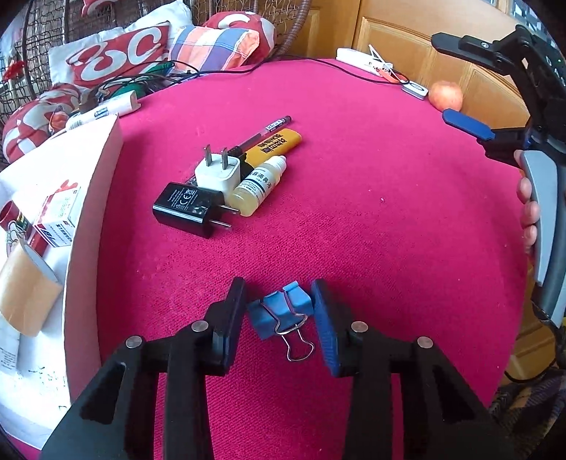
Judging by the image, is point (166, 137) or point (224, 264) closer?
point (224, 264)

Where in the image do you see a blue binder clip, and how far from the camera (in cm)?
[280, 312], 10.9 cm

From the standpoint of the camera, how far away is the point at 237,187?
0.479ft

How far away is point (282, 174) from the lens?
18.2 centimetres

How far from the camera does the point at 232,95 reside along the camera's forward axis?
0.278 metres

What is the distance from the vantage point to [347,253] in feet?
0.473

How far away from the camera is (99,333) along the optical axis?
0.306 ft

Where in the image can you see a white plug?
(218,172)

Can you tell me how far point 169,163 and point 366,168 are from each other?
0.185 metres

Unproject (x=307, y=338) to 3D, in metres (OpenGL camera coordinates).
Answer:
(0.014, -0.059, -0.112)

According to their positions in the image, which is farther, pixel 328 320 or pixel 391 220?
pixel 391 220

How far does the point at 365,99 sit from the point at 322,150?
8.04 inches

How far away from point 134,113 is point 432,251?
40.4 centimetres

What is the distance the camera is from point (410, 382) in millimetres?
55

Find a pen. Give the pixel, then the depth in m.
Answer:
(266, 130), 0.210 m

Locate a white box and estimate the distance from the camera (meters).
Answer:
(95, 197), 0.124 meters

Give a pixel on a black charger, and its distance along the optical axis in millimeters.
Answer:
(188,208), 131 millimeters

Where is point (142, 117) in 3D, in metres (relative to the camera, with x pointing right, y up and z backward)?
(-0.196, 0.160, -0.241)

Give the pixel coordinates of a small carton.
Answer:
(58, 219)

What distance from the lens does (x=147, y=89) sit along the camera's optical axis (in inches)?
14.37

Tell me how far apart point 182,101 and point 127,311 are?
11.44 inches

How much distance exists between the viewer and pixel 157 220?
145 millimetres
